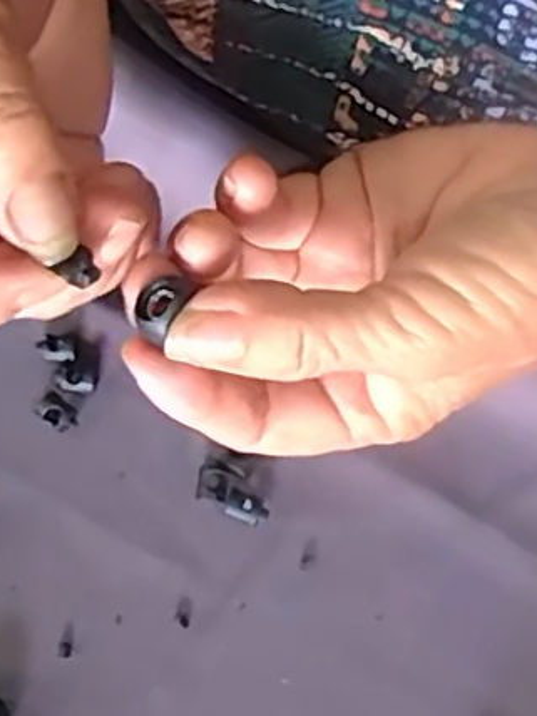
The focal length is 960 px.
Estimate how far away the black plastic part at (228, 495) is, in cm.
28.3
